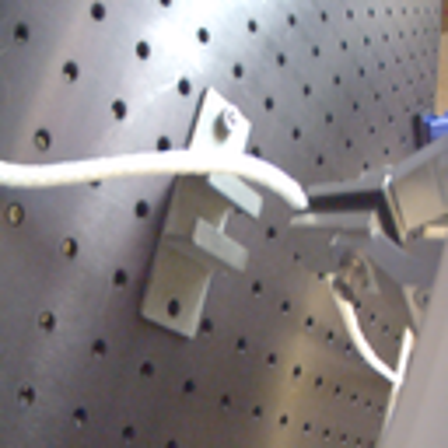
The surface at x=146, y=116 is 0 centimeters above the table.
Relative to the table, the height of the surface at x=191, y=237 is 3 centimeters.
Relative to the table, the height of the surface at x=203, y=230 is 3 centimeters.
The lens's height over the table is 15 centimeters.
